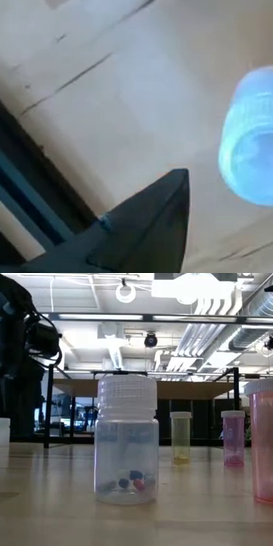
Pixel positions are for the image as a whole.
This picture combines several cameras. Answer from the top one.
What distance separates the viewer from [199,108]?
0.18 m

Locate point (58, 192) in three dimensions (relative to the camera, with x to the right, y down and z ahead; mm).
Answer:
(-36, 27, 211)

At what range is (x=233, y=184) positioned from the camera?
0.12 meters

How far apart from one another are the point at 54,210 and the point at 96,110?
0.167ft

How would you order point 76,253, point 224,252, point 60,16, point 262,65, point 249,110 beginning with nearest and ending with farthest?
point 76,253, point 249,110, point 262,65, point 60,16, point 224,252

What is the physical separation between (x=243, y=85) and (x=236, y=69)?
17 millimetres

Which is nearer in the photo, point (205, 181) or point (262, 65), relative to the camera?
point (262, 65)

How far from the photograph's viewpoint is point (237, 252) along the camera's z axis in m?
0.21

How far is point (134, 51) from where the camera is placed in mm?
182

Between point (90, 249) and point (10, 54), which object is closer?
point (90, 249)

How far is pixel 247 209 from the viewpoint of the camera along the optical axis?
0.641 feet

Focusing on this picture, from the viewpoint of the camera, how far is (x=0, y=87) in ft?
0.69

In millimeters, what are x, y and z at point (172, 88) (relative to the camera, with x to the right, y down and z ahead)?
(16, -22, 183)

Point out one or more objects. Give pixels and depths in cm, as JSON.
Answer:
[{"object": "small white-capped bottle", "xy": [268, 136], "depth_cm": 11.7}]

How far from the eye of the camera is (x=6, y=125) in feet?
0.68

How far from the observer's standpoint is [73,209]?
0.21 m

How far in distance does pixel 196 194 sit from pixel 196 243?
0.095 ft

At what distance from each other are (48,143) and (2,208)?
0.162ft
